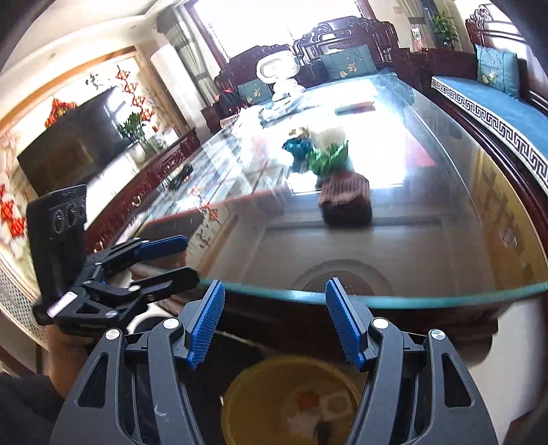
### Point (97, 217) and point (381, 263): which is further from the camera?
point (97, 217)

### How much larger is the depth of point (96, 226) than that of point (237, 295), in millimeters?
940

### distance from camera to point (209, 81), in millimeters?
2208

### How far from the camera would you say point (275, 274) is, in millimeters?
217

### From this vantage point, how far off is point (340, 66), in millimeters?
1549

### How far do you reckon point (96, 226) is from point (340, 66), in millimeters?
2592

